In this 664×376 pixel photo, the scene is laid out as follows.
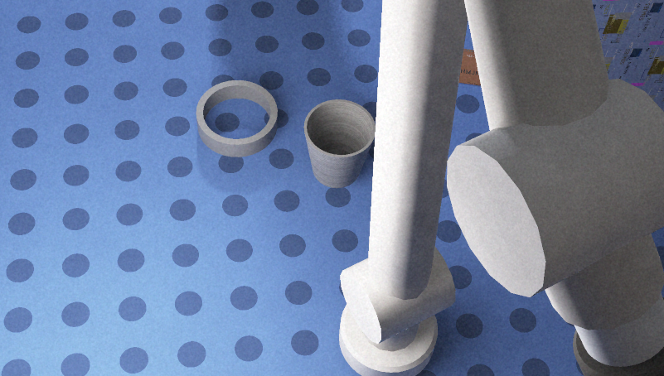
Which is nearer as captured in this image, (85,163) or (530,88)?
(530,88)

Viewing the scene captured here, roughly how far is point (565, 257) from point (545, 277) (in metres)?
0.012

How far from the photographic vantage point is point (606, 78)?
1.505 ft

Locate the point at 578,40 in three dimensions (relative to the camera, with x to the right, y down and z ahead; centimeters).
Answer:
(10.7, -6.4, 44.8)

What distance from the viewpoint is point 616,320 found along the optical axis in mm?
481

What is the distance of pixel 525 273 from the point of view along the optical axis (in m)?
0.444

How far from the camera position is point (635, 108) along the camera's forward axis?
1.459ft

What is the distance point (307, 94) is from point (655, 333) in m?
0.752

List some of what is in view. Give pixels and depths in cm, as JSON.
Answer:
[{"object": "cup", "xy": [338, 137], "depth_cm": 114.9}]

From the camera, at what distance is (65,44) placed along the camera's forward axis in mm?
1233

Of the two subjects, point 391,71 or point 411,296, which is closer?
point 391,71

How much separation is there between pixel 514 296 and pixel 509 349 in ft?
0.201

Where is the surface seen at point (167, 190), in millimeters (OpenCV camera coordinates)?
(-180, 2, 1127)

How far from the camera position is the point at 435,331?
3.320ft

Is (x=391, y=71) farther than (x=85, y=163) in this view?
No

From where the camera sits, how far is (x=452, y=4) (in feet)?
2.088

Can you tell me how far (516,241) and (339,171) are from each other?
0.666 meters

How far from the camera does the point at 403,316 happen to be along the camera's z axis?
2.994 ft
